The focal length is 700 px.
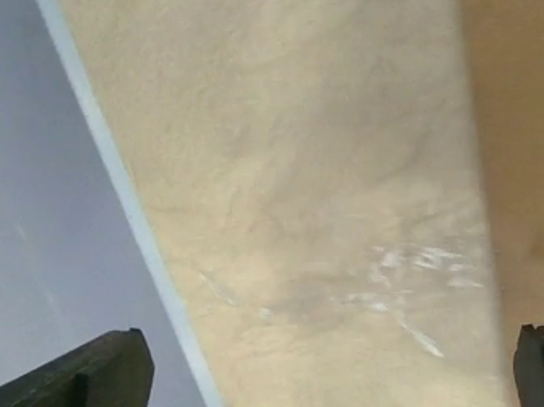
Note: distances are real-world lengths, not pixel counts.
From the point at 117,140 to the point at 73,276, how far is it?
0.058m

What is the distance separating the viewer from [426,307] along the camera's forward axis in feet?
0.610

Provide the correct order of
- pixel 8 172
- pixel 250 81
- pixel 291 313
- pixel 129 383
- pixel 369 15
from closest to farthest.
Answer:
pixel 129 383 → pixel 369 15 → pixel 250 81 → pixel 291 313 → pixel 8 172

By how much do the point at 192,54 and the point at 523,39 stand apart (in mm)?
85

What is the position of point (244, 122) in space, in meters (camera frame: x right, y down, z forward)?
(-0.007, -0.021, 0.189)

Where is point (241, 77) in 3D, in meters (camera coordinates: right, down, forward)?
(-0.007, -0.033, 0.185)

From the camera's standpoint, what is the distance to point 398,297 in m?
0.189

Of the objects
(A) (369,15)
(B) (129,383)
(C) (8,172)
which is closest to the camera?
(B) (129,383)

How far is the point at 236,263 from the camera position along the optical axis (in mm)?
209

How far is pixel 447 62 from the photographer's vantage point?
16.0cm

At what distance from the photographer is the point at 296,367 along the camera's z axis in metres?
0.214

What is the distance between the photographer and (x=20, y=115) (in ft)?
0.743

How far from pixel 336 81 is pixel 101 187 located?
8.7cm

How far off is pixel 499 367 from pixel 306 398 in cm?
6.3

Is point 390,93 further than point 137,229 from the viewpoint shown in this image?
No

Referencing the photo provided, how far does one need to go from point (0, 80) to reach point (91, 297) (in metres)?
0.075

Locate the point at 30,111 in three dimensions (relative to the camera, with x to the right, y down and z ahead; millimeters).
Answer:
(-72, -28, 224)

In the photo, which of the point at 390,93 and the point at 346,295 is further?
the point at 346,295

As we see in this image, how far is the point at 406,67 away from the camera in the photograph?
0.539 ft

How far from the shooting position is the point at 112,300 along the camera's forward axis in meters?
0.242

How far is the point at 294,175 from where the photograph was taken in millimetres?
189

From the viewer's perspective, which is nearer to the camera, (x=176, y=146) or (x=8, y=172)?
(x=176, y=146)
